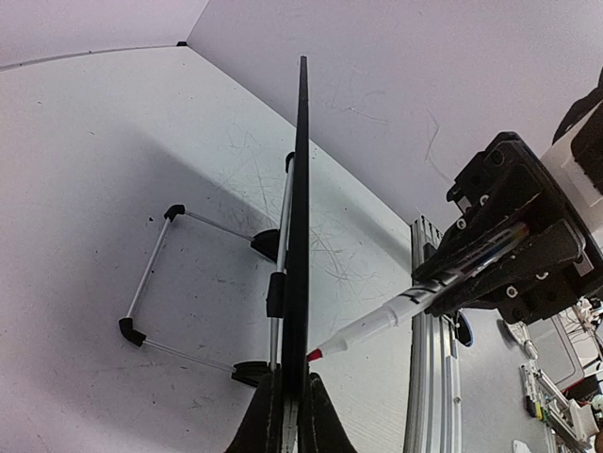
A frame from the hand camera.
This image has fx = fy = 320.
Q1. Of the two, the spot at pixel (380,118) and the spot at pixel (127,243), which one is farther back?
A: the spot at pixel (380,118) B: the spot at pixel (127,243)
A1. A

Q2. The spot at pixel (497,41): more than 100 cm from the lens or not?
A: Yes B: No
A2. B

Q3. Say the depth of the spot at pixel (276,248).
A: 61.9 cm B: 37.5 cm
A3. B

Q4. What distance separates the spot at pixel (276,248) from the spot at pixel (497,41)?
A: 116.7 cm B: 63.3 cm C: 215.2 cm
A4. B

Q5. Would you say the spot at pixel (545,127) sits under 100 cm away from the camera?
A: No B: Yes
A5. B

